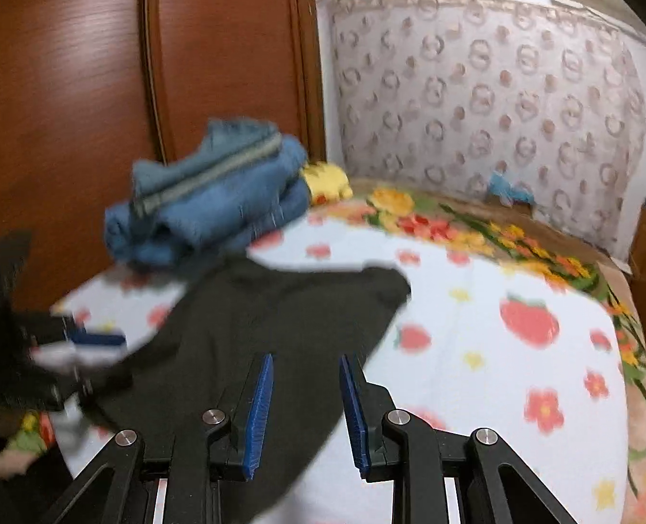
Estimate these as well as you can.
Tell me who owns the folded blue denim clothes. Can't tell from the photo.
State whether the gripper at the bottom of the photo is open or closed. The gripper is open, with a gap between its two blue-padded fingers.
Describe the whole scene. A black gripper with blue pads faces a white surface printed with strawberries and flowers, where a dark garment is spread out. Behind the garment are a stack of folded blue denim and something yellow, next to a brown wooden panel. A patterned sheer curtain hangs in the background, and a colorful floral fabric runs along the edge of the white surface.
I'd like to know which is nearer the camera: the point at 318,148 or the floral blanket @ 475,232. floral blanket @ 475,232
